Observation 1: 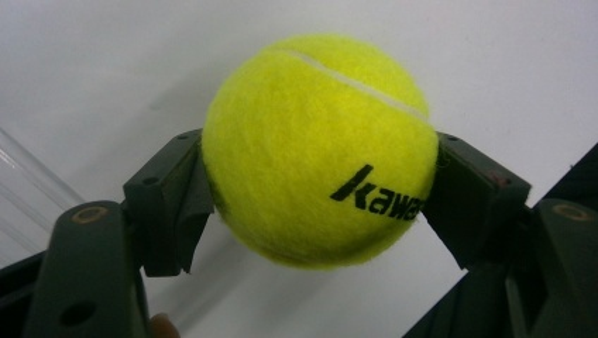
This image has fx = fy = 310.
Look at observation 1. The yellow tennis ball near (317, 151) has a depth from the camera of 5.8cm.
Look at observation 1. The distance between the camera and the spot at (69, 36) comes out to 11.8cm.
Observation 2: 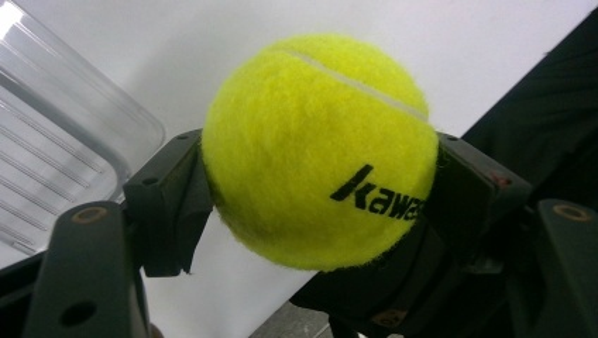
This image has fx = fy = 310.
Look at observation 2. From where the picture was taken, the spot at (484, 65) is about 18.6cm away.
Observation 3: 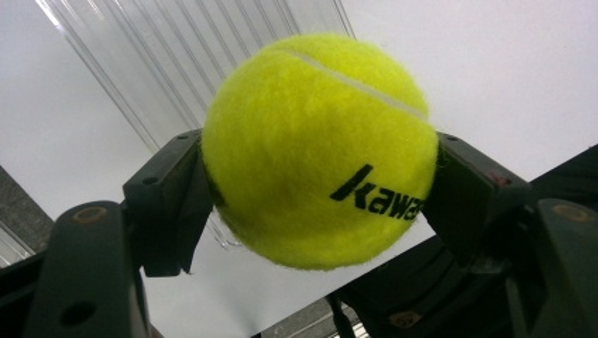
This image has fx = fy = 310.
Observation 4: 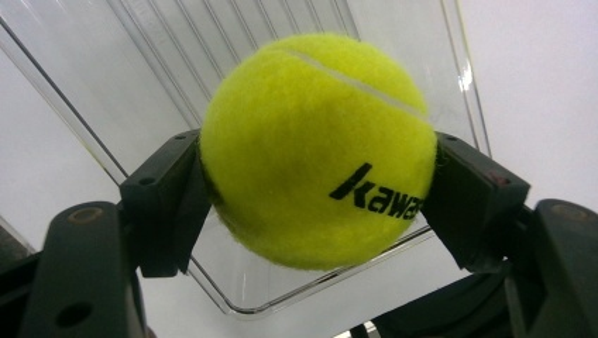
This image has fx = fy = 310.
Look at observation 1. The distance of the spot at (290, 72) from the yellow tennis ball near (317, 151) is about 1.8cm.
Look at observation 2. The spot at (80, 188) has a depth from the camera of 15.1cm.
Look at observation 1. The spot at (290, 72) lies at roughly 6.3cm from the camera.
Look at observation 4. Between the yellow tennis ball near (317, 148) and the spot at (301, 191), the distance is 1.1cm.
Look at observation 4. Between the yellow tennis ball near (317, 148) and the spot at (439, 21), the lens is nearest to the yellow tennis ball near (317, 148).
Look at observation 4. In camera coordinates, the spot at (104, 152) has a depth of 14.8cm.
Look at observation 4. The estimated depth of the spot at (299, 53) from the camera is 6.5cm.
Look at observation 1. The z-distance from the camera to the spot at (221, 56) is 13.1cm.
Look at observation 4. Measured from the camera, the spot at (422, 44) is 15.0cm away.
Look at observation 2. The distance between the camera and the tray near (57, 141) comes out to 14.2cm.
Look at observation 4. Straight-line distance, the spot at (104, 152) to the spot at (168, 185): 9.7cm.
